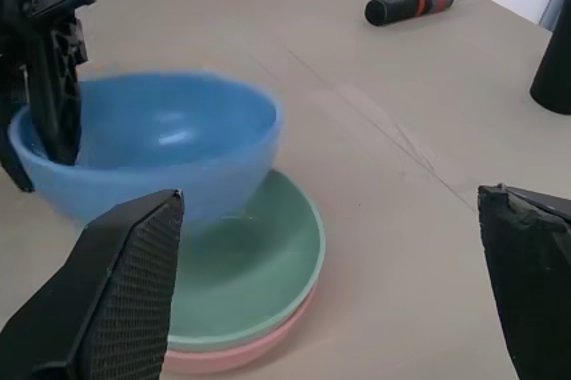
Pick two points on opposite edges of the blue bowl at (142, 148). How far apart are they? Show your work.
Physical span ≈ 13.3 cm
Edge pixels: (13, 142), (274, 156)
Span in the image = √((274 - 13)² + (156 - 142)²) = 261 px
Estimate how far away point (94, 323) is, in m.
0.06
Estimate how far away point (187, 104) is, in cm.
34.2
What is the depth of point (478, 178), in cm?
45.6
